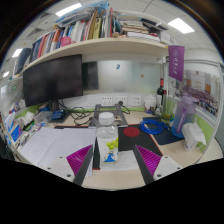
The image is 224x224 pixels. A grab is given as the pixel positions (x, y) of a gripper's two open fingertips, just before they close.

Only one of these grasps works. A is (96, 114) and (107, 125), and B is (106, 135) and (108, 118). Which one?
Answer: B

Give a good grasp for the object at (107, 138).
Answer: [[96, 121], [120, 132]]

